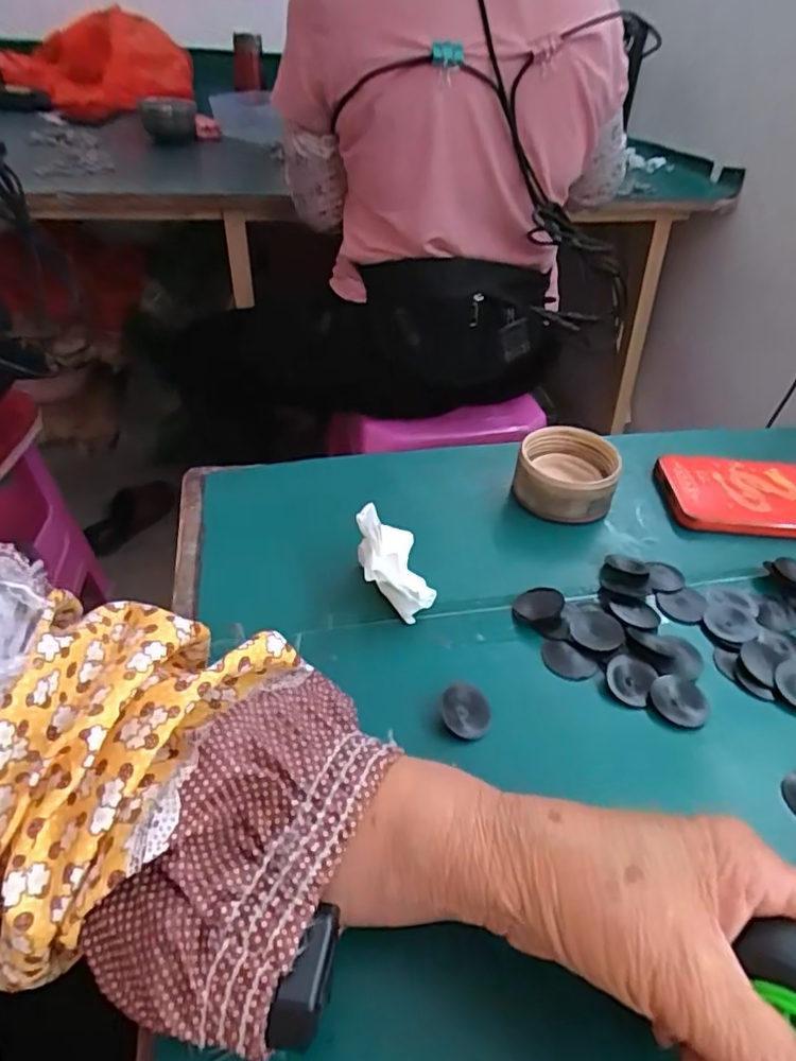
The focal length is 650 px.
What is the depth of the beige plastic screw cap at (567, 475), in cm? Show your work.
Opposite edges: (513, 475), (620, 475)
True size ≈ 7.3 cm
Apparent size = 620 - 513 = 107 px
Distance from the camera = focal length * true size / apparent size = 650 * 7.3 / 107 = 44.3 cm
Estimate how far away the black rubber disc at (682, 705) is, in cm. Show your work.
Opposite edges: (650, 702), (707, 702)
True size ≈ 2.9 cm
Apparent size = 707 - 650 = 57 px
Distance from the camera = focal length * true size / apparent size = 650 * 2.9 / 57 = 33.1 cm
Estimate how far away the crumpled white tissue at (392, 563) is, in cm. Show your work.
Opposite edges: (355, 515), (435, 601)
True size ≈ 6.5 cm
Apparent size = sqrt((435 - 355)^2 + (601 - 515)^2) = 117 px
Distance from the camera = focal length * true size / apparent size = 650 * 6.5 / 117 = 36.1 cm
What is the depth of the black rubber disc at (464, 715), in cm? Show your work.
Opposite edges: (464, 683), (464, 741)
True size ≈ 2.8 cm
Apparent size = 741 - 683 = 58 px
Distance from the camera = focal length * true size / apparent size = 650 * 2.8 / 58 = 31.4 cm
